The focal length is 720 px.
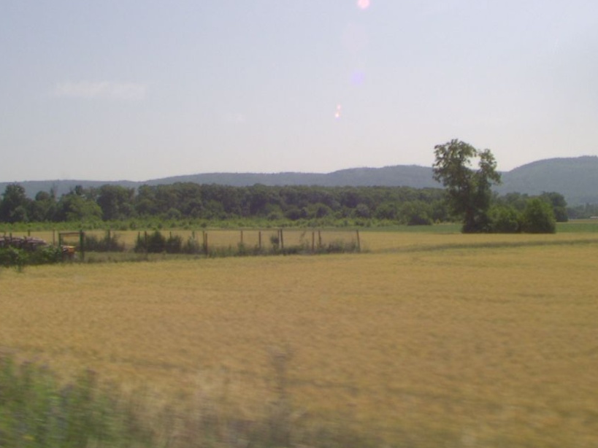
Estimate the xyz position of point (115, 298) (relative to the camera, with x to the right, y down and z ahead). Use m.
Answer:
(-5.30, 2.07, 20.76)

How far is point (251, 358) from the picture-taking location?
1049 cm

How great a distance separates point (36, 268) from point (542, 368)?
2623cm

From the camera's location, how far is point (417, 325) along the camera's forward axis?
542 inches

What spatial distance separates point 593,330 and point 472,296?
600 centimetres

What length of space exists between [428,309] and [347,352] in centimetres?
574

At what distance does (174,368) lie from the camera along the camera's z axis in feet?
33.8

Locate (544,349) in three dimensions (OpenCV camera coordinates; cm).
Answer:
(398, 195, 1160)

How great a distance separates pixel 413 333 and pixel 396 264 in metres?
20.3

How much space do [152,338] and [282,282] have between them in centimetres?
1237

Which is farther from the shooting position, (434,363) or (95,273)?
(95,273)

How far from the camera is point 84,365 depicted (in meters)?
9.99

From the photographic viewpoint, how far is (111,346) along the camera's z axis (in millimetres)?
11764

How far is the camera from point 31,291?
23219 millimetres

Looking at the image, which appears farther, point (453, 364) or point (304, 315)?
point (304, 315)

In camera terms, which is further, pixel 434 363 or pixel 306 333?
pixel 306 333

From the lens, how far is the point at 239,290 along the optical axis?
22752 millimetres

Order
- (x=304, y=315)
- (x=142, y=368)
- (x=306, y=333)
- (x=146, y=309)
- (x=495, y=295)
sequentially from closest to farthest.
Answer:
(x=142, y=368), (x=306, y=333), (x=304, y=315), (x=146, y=309), (x=495, y=295)

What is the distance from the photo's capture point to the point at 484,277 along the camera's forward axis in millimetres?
25376

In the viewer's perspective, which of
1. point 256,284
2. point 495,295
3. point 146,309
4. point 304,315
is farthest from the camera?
point 256,284

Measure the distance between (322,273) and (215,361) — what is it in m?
17.9

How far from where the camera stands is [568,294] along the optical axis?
1940 centimetres

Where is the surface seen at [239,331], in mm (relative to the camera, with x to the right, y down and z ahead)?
(-1108, 1928, 13337)
